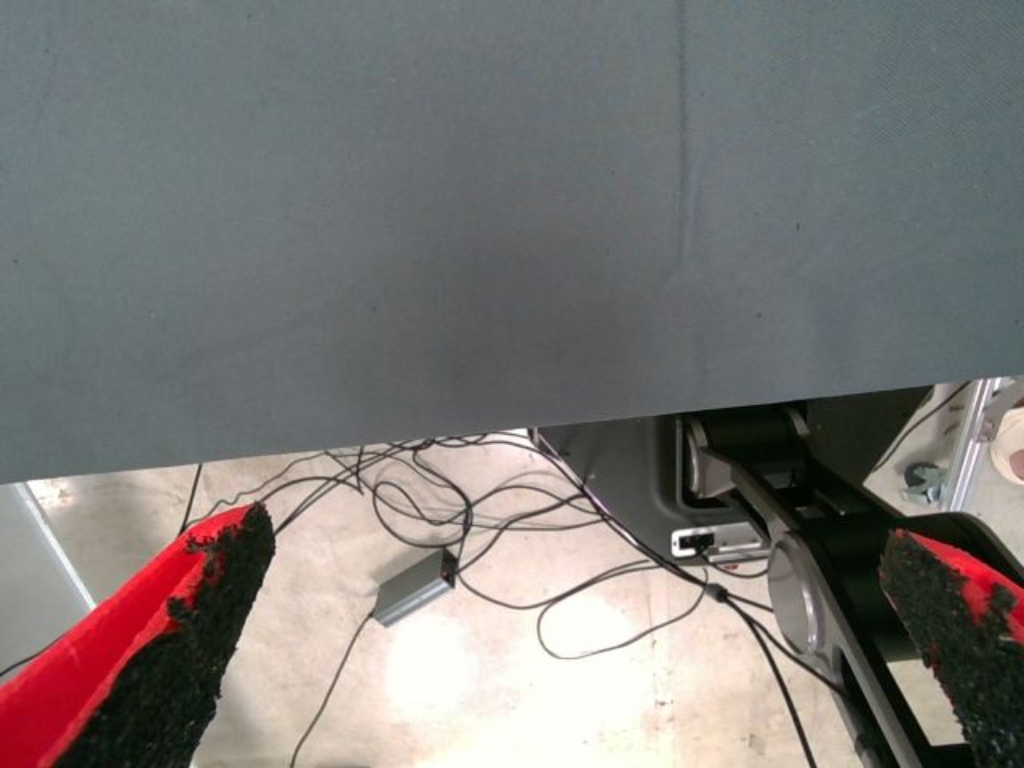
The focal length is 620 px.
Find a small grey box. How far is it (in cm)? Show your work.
Pixel: (424, 580)
Edges: (375, 610), (456, 562)
Size in pixels = sqrt((456 - 375)^2 + (610 - 562)^2) = 94 px
Real size ≈ 21.5 cm
Depth = focal length * real size / size in pixels = 620 * 21.5 / 94 = 141.8 cm
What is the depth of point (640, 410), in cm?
27.9
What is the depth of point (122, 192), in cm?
22.6
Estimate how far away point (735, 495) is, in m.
0.850
